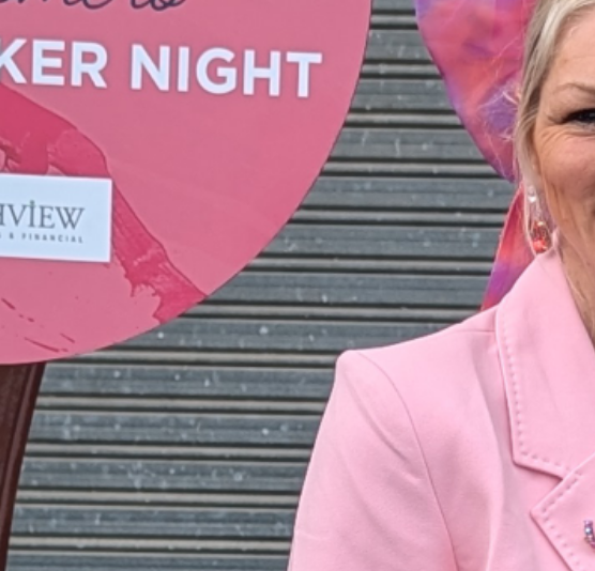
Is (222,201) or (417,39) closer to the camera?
(222,201)

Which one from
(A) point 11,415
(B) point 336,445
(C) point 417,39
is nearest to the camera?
(B) point 336,445

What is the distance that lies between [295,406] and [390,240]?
489 millimetres

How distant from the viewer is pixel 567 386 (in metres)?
1.84

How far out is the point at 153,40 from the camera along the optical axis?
1.94 m

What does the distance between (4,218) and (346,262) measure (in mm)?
2756

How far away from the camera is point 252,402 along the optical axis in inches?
187

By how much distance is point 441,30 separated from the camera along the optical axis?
201cm

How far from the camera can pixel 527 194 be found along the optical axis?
76.6 inches

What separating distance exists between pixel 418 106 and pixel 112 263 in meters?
2.74

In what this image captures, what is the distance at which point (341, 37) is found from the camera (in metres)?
1.94

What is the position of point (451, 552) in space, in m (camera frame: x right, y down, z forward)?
(0.14, 0.25, 1.75)

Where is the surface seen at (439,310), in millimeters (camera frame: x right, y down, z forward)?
(355, 62, 4703)

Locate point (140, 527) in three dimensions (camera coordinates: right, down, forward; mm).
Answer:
(-399, 615, 4793)

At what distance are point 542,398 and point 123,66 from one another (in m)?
0.55

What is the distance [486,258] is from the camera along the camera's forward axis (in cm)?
469

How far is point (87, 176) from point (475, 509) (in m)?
0.54

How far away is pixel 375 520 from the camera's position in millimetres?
1721

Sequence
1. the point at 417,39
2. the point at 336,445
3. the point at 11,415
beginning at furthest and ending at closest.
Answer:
1. the point at 417,39
2. the point at 11,415
3. the point at 336,445

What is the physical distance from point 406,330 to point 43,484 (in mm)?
1001

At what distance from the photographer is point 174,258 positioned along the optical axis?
198 centimetres

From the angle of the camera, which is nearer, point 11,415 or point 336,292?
point 11,415

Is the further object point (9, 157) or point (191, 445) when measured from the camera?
point (191, 445)
